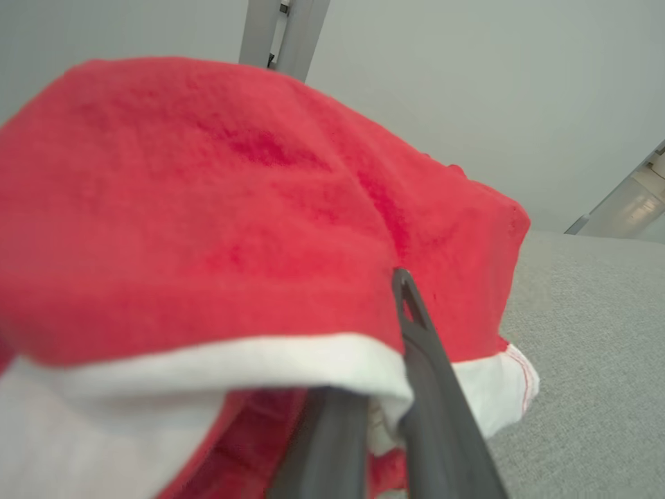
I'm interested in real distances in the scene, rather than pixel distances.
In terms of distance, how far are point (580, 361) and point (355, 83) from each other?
0.406 meters

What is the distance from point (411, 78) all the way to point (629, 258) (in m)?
0.388

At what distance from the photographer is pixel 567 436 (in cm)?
17.7

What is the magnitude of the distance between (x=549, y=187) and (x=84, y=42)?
0.851m

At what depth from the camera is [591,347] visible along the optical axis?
242 millimetres

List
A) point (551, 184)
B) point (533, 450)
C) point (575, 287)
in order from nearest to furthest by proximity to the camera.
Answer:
point (533, 450)
point (575, 287)
point (551, 184)

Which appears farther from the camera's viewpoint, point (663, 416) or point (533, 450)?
point (663, 416)

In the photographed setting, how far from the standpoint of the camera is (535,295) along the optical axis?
0.884 ft

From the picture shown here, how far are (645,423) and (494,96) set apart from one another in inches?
19.22

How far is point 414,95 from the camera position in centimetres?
48.3

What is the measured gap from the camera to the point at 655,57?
0.539m

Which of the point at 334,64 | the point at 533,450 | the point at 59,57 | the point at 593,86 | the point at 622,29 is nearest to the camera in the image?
the point at 533,450

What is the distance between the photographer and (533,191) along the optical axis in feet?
2.408

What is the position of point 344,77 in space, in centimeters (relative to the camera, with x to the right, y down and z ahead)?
(1.6, -22.3, 44.2)

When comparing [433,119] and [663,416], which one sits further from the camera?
[433,119]

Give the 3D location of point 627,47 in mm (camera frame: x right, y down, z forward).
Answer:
(507, -350, 510)

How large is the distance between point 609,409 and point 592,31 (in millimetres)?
570

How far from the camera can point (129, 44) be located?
35.7 centimetres

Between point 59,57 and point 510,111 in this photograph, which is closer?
point 59,57

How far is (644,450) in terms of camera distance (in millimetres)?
185

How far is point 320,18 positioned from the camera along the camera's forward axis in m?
0.387

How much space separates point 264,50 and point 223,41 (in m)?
0.044

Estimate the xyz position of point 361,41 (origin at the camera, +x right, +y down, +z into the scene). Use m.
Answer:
(0.036, -0.257, 0.414)
